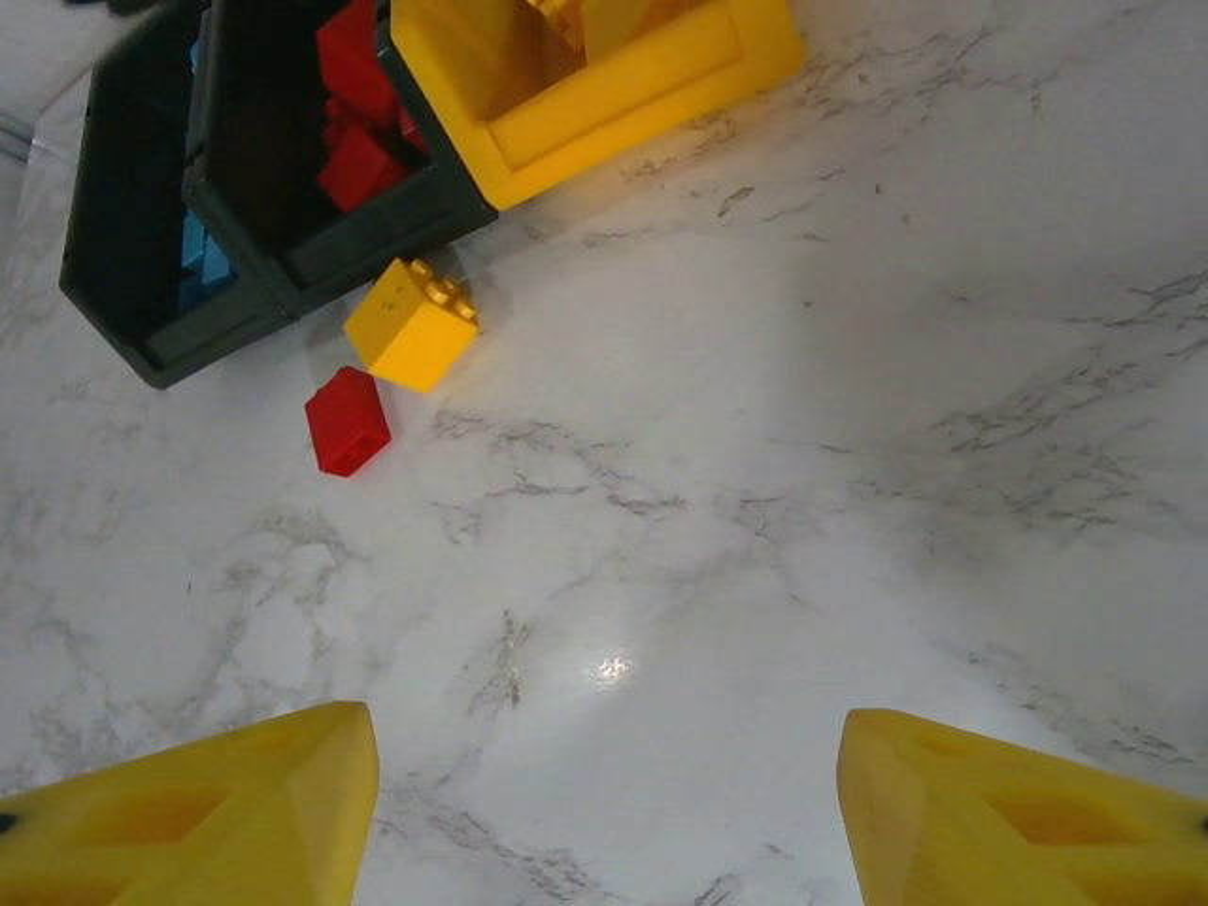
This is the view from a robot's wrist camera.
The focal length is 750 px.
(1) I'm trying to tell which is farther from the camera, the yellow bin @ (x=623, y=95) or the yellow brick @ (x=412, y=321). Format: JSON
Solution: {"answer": "yellow brick"}
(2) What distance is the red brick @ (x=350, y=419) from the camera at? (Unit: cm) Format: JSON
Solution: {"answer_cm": 32.0}
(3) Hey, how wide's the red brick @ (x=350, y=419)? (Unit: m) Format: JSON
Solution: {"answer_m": 0.036}
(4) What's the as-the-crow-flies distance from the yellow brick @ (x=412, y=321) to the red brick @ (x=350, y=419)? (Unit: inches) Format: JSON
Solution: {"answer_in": 2.4}
